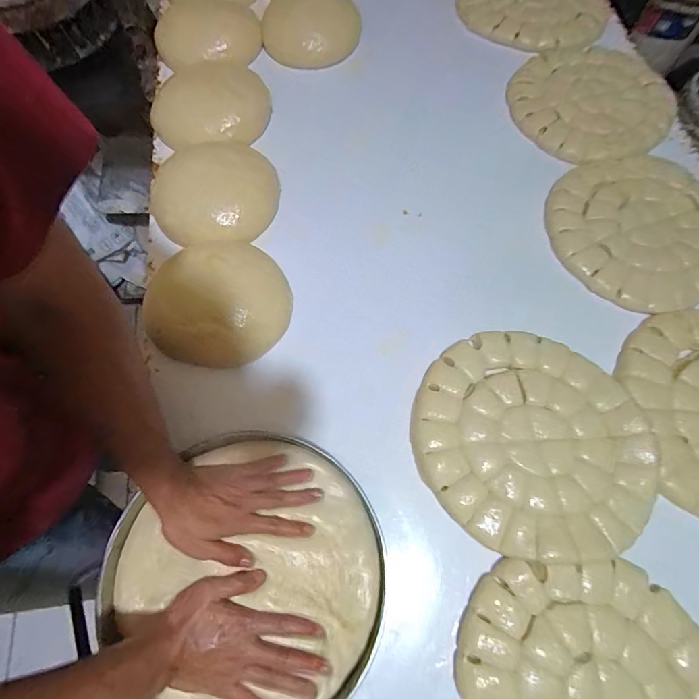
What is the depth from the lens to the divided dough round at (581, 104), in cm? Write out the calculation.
Edges: (506, 102), (677, 103)
Actual size across the line of sight ≈ 32.0 cm
Size in the image = √((677 - 506)² + (103 - 102)²) = 171 px
Focal length ≈ 410 px
Depth = focal length × actual size / size in the image = 410 × 32.0 / 171 = 76.7 cm
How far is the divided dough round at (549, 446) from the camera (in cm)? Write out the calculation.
Edges: (410, 443), (655, 443)
Actual size across the line of sight ≈ 32.5 cm
Size in the image = 655 - 410 = 245 px
Depth = focal length × actual size / size in the image = 410 × 32.5 / 245 = 54.4 cm
